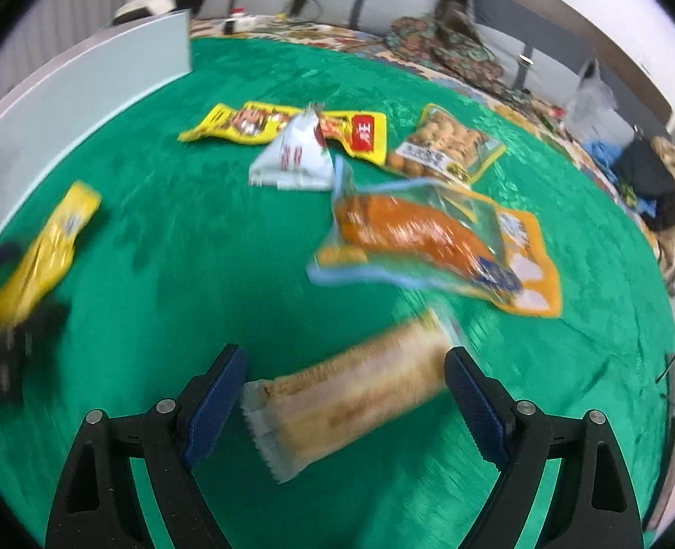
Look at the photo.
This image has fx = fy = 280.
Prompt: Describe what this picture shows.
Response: A gripper reaches toward one of several packaged snacks spread out on a green cloth, with bags and other belongings in the background.

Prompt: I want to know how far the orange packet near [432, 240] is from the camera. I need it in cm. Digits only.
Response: 15.3

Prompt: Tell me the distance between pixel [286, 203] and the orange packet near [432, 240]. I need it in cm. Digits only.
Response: 9.1

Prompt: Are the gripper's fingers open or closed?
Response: Open

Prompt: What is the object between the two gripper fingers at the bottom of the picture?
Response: It is a tan bar-shaped snack in a clear wrapper.

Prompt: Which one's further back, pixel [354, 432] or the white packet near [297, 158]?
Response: white packet near [297, 158]

